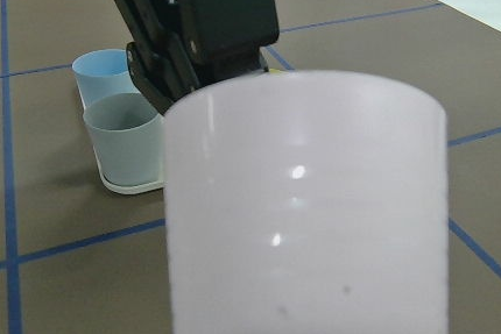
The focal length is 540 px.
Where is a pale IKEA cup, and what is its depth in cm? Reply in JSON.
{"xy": [308, 227], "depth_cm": 12.5}
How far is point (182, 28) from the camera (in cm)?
19.7
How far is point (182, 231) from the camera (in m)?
0.141
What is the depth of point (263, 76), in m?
0.131
